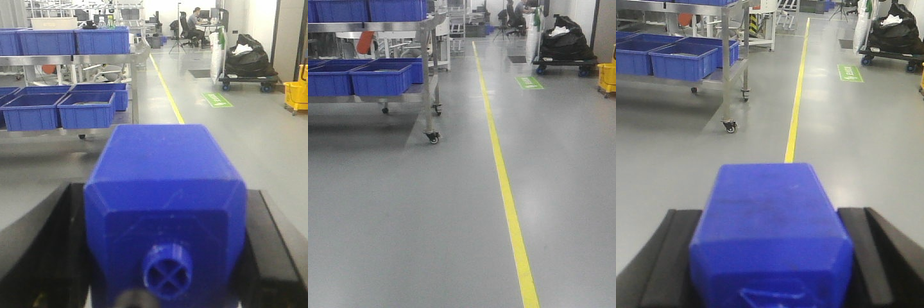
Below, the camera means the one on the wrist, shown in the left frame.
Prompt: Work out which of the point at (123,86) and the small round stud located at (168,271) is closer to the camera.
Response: The small round stud located at (168,271), I think.

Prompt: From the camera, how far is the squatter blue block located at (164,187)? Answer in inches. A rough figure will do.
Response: 3 inches.

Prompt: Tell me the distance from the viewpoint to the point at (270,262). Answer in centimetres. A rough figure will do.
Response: Roughly 8 centimetres.

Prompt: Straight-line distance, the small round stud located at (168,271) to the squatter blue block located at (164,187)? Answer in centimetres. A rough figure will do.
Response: Straight line: 2 centimetres.

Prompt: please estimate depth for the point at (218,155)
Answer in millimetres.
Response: I'd say 96 millimetres.

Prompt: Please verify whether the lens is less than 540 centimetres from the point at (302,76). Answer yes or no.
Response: Yes.

